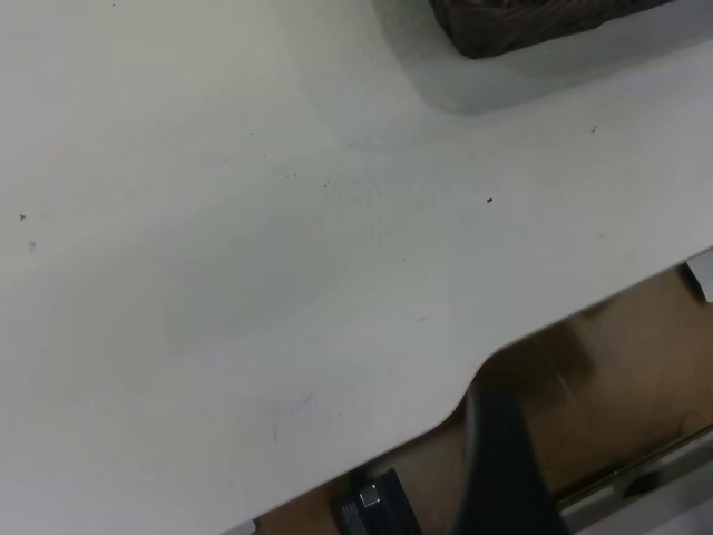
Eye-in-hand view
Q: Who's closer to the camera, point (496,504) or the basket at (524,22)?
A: point (496,504)
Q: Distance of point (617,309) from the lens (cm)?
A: 133.2
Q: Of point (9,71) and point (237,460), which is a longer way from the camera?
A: point (9,71)
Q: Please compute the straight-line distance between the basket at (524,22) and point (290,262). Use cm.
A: 19.6
